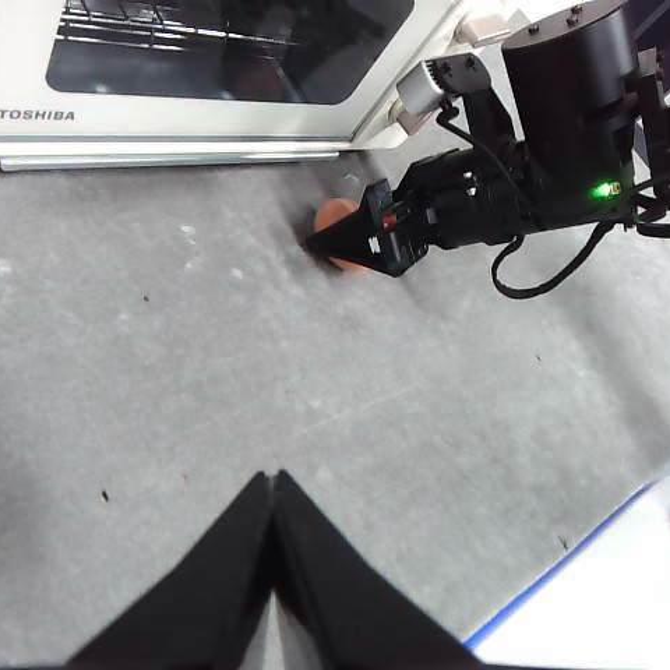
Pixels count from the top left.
How far sideways must you move the gripper to be aligned with the oven at [177, 70] in millimetres? No need to be exact.
=> left: 55
How far sideways must you move the gripper to be aligned with the egg at [332, 225] in millimetres? No need to be exact.
=> right: 42
Relative to the claw's center line in the wrist camera, how far up or down is the oven at [177, 70] in millimetres? No need to be exact.
=> up: 86
depth of the oven at [177, 70]
In millimetres, please. No need to be exact. Just the number.
=> 361
